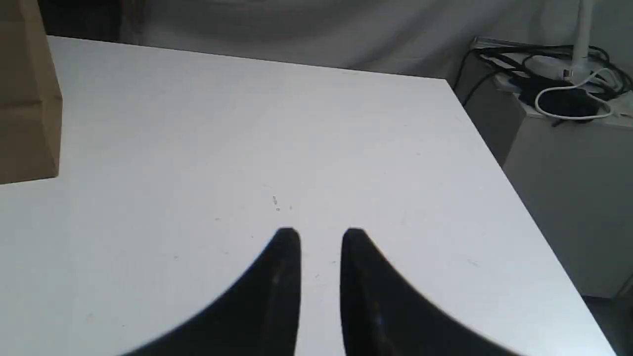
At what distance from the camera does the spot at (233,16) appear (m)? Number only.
1.154
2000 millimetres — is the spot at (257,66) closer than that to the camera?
yes
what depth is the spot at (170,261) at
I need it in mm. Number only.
331
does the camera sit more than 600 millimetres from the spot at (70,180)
no
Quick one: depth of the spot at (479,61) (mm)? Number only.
1223
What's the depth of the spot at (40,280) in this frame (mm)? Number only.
303
